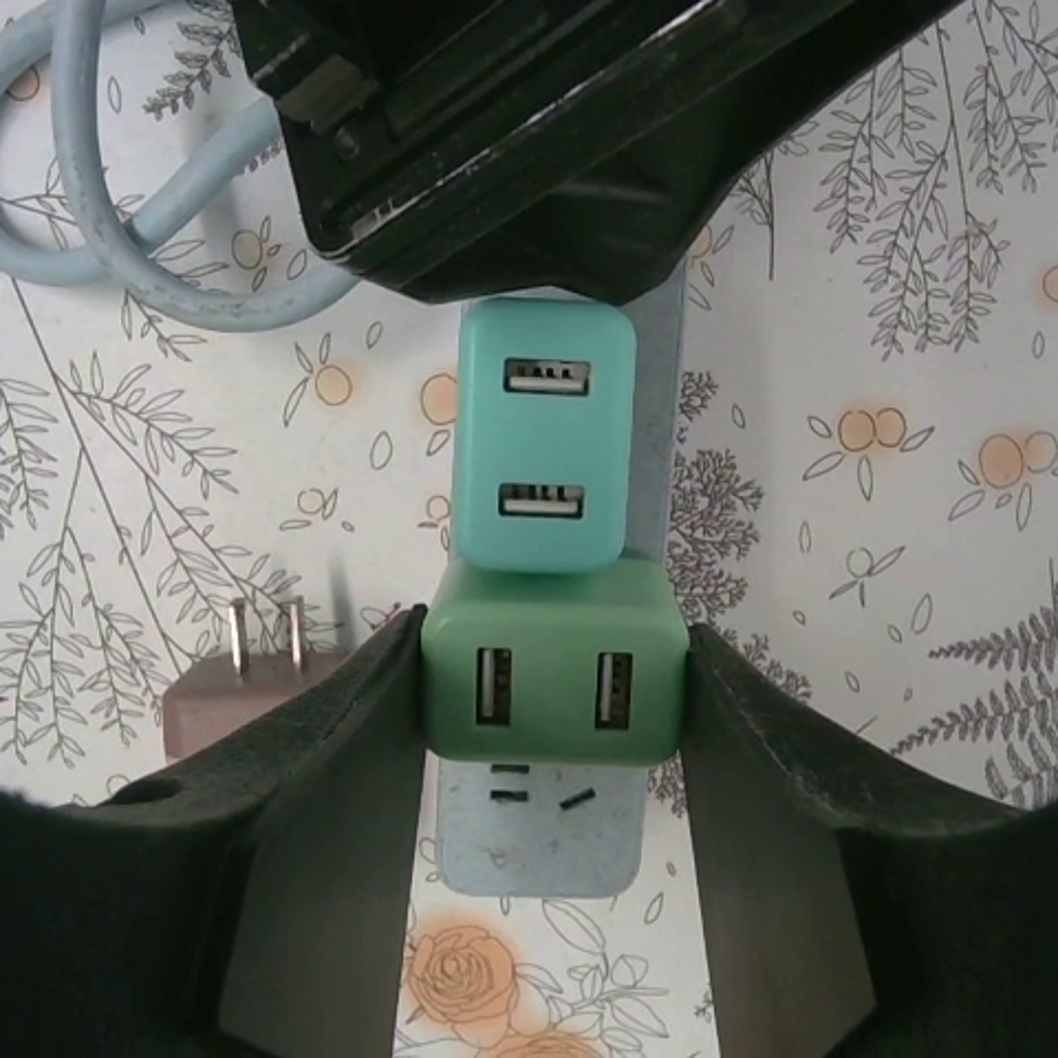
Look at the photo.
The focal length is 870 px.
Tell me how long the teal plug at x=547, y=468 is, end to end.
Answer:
Lengthwise, the teal plug at x=547, y=468 comes in at around 1.5 inches.
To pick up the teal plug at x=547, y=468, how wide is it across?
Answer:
In reality, the teal plug at x=547, y=468 is 1.0 inches wide.
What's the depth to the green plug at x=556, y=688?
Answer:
The camera is separated from the green plug at x=556, y=688 by 4.9 inches.
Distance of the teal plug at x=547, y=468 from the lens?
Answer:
The estimated depth of the teal plug at x=547, y=468 from the camera is 4.8 inches.
